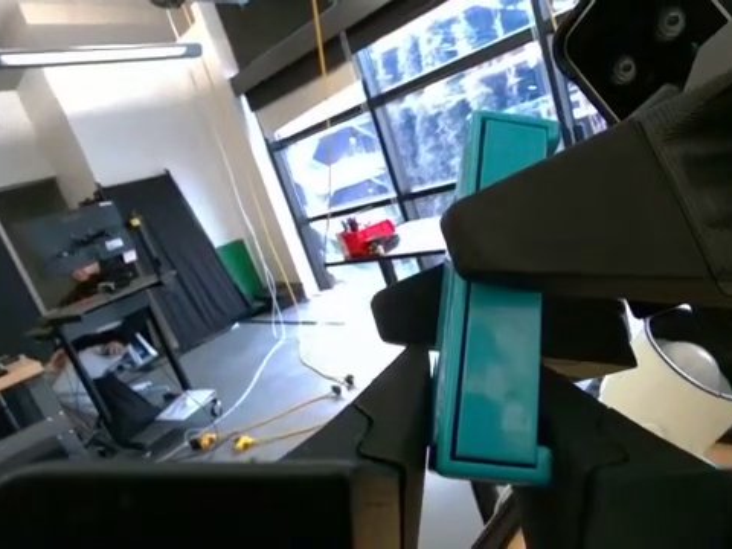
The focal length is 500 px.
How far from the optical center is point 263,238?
5.365m

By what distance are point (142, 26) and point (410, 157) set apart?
7.515ft

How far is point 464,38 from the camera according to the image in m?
3.565

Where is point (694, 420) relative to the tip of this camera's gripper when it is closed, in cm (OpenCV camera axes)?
(25.0, 10.0, 27.1)

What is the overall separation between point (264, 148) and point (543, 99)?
295.5 centimetres

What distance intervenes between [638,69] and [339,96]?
459.4 centimetres

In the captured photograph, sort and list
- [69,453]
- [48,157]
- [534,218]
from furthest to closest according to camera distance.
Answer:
[48,157] > [69,453] > [534,218]

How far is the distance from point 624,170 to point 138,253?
3.315 meters

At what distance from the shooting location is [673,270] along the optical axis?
0.235 ft

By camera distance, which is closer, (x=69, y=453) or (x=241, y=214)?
(x=69, y=453)

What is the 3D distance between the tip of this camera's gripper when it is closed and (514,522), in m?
0.474

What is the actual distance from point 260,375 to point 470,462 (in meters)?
3.855

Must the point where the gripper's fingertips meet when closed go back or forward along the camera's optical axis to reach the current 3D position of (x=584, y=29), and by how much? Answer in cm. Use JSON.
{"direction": "forward", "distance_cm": 3.7}

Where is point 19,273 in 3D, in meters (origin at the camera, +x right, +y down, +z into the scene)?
(-2.649, -0.004, 4.041)

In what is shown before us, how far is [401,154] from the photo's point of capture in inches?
169.77

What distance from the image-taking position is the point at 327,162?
489.1 centimetres

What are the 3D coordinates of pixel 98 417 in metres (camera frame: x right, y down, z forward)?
(-1.602, 0.861, 3.117)

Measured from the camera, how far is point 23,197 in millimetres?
4406

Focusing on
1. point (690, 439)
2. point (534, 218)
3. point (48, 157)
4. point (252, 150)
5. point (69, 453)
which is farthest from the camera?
point (252, 150)

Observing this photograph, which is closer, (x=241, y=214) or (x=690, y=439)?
(x=690, y=439)

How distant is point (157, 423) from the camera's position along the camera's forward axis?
3.192 metres

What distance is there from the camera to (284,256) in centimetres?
539.5

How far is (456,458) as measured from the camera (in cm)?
6.7

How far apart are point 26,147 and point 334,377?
336.1 centimetres

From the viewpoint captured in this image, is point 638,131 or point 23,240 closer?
point 638,131

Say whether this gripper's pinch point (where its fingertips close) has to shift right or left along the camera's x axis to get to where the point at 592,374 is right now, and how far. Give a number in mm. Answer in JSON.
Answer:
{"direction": "right", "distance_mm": 44}

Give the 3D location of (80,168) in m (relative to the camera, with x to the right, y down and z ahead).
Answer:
(-2.414, -0.900, 4.435)
